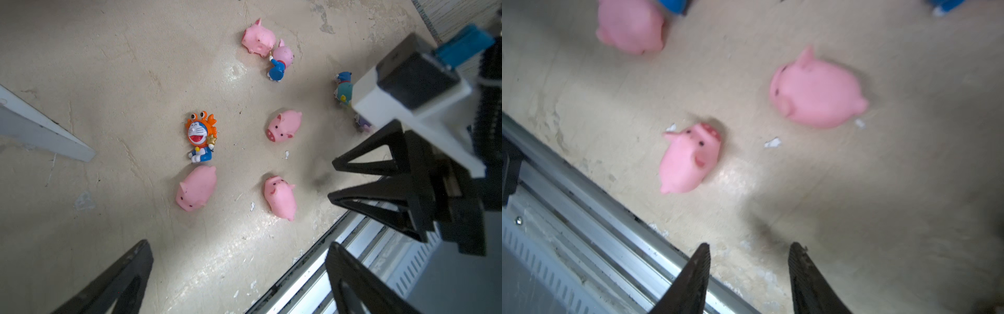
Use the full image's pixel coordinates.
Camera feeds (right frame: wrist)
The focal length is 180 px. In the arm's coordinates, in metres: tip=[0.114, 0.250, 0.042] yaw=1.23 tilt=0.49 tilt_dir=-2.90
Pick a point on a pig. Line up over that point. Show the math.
Pig: at (689, 160)
Spot straight below the gripper: (761, 227)
Gap right in the image ~ -0.038 m
Gap up in the image ~ 0.046 m
Image right, in the arm's axes = (cos(yaw), sin(yaw)) = (cos(1.23), sin(1.23)) = (0.334, 0.942)
Image up, in the arm's axes = (-sin(yaw), cos(yaw)) = (-0.942, 0.334)
Move = gap right * image right + gap up * image up = -0.038 * (0.334, 0.942) + 0.046 * (-0.942, 0.334) = (-0.056, -0.020) m
Target = tip + move = (0.114, 0.250) + (-0.056, -0.020) = (0.058, 0.230) m
Distance to move = sqrt((-0.056)**2 + (-0.020)**2) = 0.059 m
Lined up before the move (within 0.02 m)? 0.059 >= 0.02, so no
